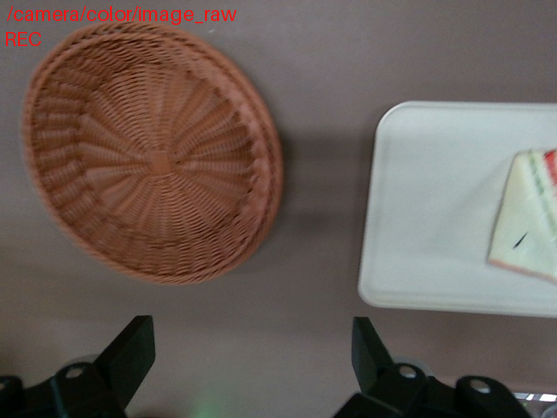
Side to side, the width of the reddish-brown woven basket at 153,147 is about twenty-nine centimetres.
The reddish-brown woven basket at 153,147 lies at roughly forty-one centimetres from the camera.
